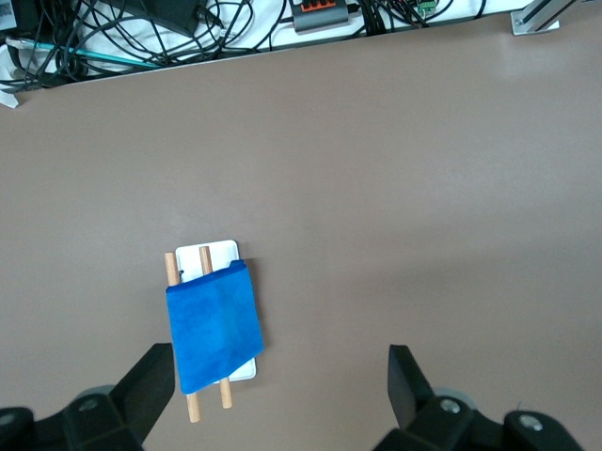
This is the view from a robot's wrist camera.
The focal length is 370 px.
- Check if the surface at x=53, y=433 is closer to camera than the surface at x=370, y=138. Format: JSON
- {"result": true}
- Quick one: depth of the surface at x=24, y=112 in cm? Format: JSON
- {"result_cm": 63.1}
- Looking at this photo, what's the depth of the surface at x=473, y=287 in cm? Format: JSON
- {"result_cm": 63.4}
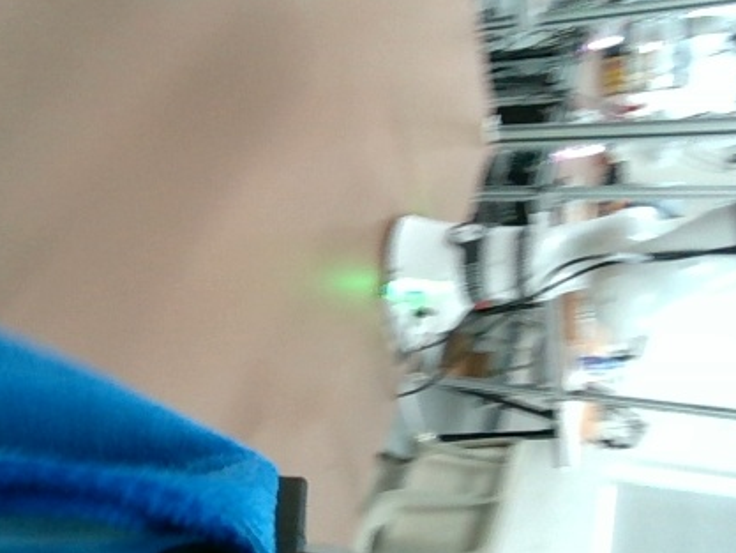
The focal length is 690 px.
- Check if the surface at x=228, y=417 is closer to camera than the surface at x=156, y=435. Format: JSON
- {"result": false}
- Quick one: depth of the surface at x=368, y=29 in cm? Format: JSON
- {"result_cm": 94.4}
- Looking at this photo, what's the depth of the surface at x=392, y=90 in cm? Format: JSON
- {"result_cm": 103.7}
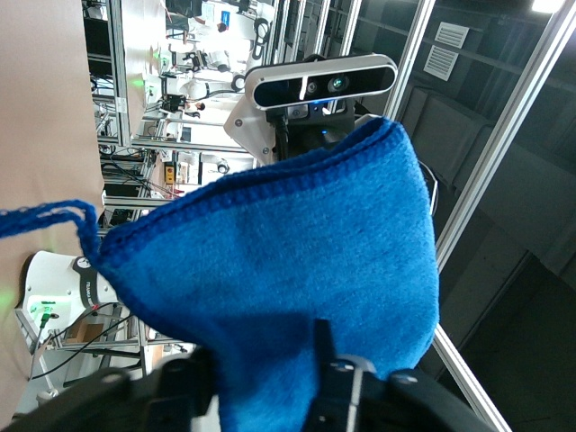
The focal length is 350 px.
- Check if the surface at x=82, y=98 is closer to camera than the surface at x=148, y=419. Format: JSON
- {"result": false}
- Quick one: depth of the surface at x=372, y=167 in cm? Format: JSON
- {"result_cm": 13.6}
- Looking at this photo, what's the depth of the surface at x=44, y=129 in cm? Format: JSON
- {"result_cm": 84.5}
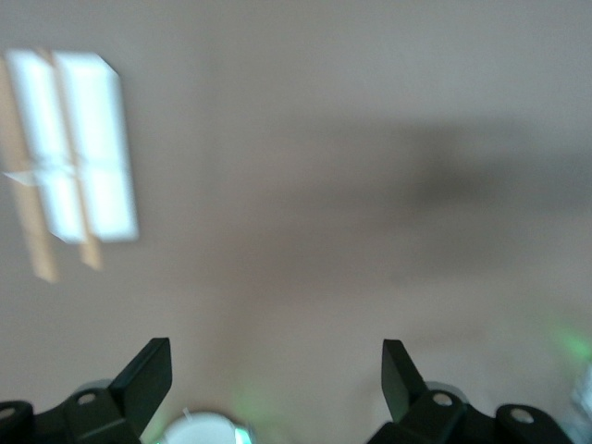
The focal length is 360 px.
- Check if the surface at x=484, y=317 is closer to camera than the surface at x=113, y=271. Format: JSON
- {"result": false}
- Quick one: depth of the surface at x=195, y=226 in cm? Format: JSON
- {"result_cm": 55.5}
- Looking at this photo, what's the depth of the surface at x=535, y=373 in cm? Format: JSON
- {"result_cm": 87.5}
